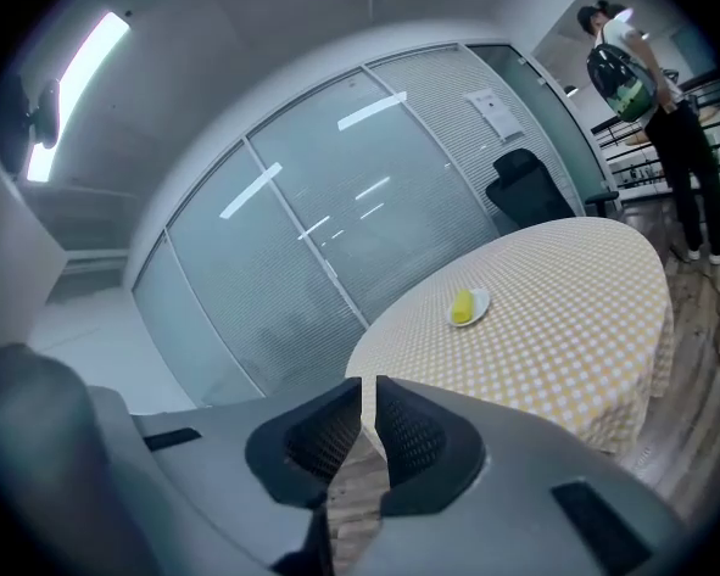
- How far does the camera sit from pixel column 211, row 246, in cm?
- 117.5 centimetres
- Depth to pixel column 506, row 252, please. (Unit: cm)
- 58.4 centimetres
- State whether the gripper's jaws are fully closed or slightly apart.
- Slightly apart
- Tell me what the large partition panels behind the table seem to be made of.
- They seem to be made of glass set in narrow frames.
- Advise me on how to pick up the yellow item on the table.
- Grip it gently around its sides
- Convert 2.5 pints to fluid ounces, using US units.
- 2.5 US pints is 40 US fluid ounces.
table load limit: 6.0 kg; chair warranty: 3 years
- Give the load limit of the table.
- 6.0 kg
- Camera-wise, pixel column 372, row 127 or the plate near column 481, row 302, which is closer?
- The plate near column 481, row 302
